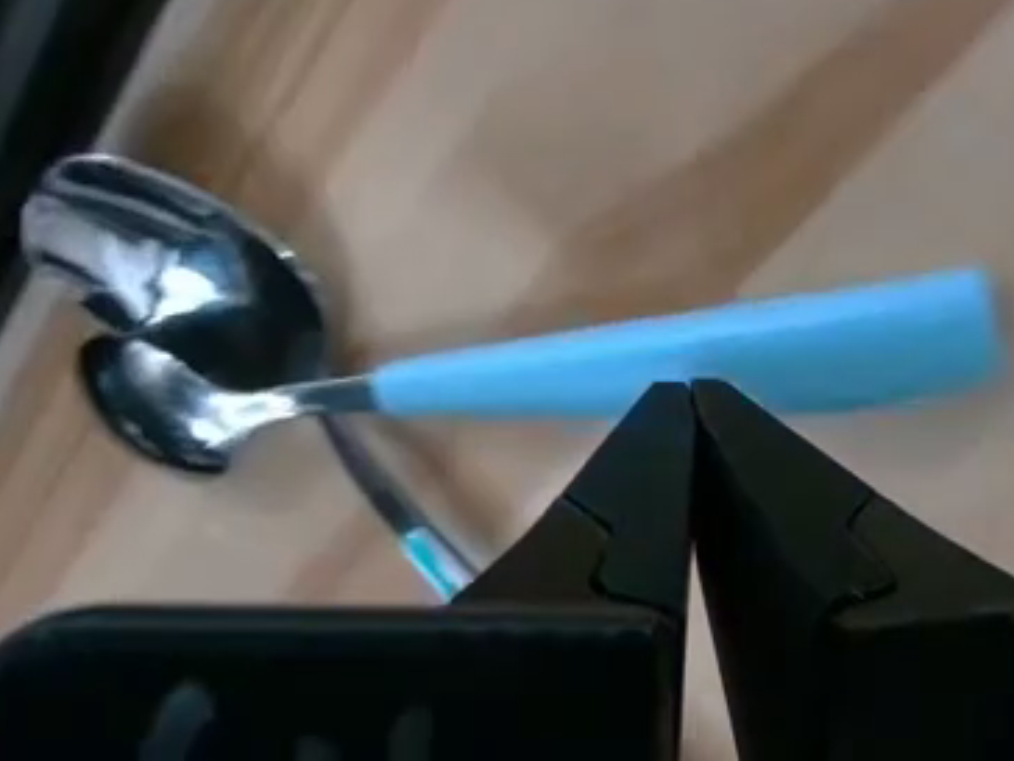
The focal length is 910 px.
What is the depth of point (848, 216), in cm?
10.9
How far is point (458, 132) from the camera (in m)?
0.122
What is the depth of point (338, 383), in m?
0.129
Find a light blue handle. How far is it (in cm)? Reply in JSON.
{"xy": [895, 341], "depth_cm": 10.5}
